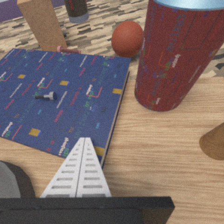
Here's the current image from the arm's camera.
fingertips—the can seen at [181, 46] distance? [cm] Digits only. 11.2
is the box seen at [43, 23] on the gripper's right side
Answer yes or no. no
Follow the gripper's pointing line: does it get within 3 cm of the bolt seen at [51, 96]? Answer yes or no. no
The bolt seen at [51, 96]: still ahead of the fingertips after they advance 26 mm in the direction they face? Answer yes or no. yes
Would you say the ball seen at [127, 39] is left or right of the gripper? right
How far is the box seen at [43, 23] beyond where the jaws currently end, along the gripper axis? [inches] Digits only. 7.5
